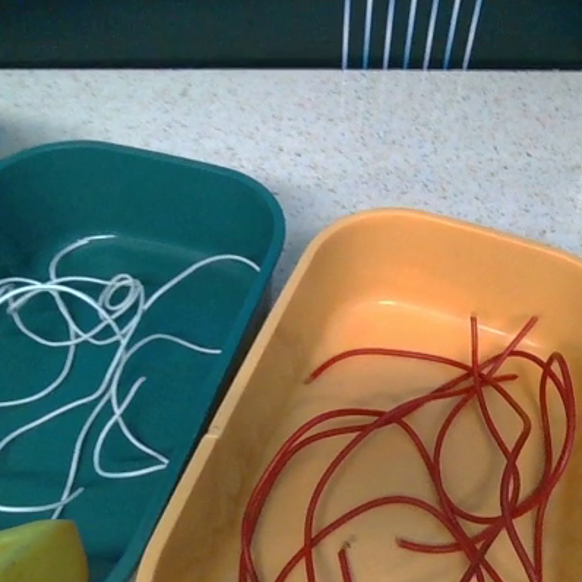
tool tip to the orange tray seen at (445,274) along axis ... 23 centimeters
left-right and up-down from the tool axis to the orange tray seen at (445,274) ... Right 4 centimeters / down 4 centimeters
